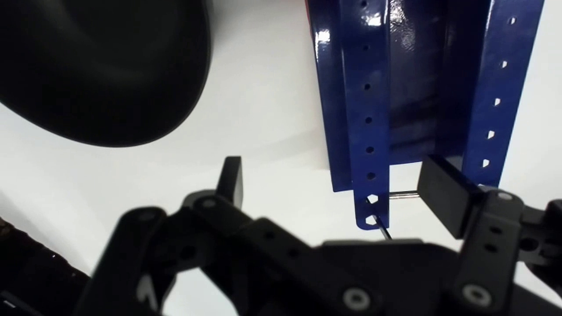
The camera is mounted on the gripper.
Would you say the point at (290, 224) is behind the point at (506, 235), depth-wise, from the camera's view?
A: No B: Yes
B
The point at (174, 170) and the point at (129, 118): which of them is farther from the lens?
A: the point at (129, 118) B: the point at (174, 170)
B
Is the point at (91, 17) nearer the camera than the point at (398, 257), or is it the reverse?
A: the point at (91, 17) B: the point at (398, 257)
B
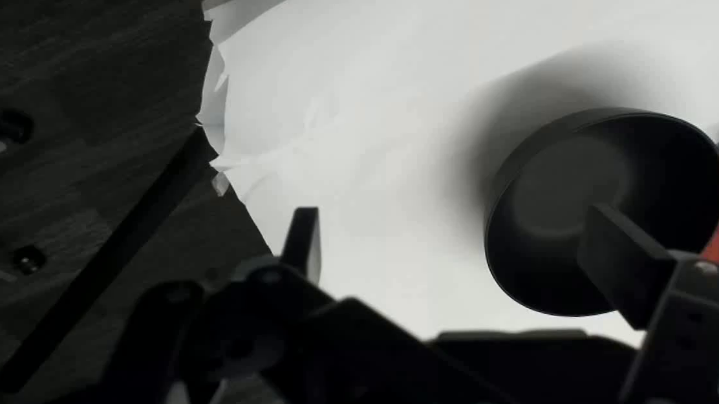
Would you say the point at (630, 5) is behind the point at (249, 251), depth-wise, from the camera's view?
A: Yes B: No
B
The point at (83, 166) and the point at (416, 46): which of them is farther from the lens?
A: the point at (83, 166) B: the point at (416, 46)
A
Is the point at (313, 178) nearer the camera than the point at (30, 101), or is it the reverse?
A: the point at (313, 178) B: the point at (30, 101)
A
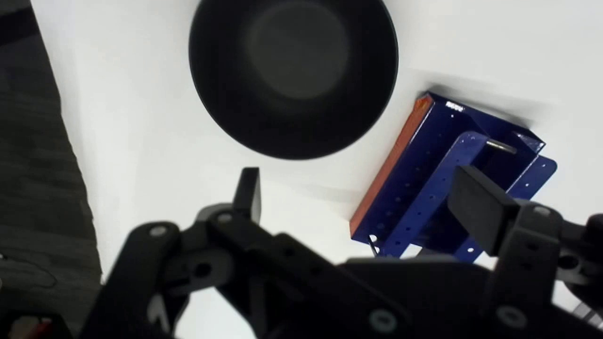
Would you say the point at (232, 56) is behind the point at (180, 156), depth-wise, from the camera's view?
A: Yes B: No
B
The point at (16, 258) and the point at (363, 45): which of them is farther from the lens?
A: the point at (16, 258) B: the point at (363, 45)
A
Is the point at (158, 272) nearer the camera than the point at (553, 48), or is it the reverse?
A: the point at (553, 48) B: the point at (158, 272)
B
